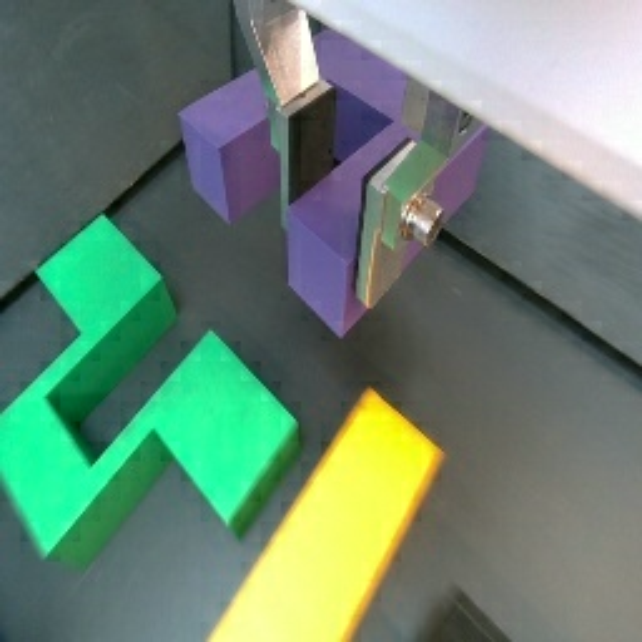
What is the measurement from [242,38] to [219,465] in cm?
26.5

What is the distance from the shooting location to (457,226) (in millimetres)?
253

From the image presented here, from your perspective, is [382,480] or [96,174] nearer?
[382,480]

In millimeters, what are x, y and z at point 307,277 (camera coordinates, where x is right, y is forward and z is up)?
(-3, 167, 15)

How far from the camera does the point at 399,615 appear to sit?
175 mm

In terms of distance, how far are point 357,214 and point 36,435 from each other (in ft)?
0.54

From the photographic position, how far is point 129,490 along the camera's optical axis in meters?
0.19

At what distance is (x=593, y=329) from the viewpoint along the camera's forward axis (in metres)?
0.23

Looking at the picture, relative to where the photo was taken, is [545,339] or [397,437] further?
[545,339]

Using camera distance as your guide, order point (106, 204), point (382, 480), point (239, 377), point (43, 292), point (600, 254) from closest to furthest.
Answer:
point (382, 480) < point (239, 377) < point (600, 254) < point (43, 292) < point (106, 204)

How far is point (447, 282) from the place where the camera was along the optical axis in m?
0.25

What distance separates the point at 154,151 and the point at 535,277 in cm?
27.1

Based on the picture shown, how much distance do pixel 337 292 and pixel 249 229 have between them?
0.442ft

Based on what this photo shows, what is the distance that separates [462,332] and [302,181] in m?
0.13

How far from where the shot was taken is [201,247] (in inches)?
10.49

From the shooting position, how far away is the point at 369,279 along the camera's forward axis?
0.14 metres

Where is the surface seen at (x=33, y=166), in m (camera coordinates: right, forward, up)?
(-0.179, 0.249, 0.076)

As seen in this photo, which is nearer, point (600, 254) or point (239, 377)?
point (239, 377)

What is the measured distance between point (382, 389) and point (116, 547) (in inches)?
5.82

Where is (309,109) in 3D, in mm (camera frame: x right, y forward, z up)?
(-1, 148, 61)

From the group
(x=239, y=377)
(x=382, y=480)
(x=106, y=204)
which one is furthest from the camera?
(x=106, y=204)

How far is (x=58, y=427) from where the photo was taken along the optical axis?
0.600 feet

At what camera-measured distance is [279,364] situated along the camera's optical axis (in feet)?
0.75
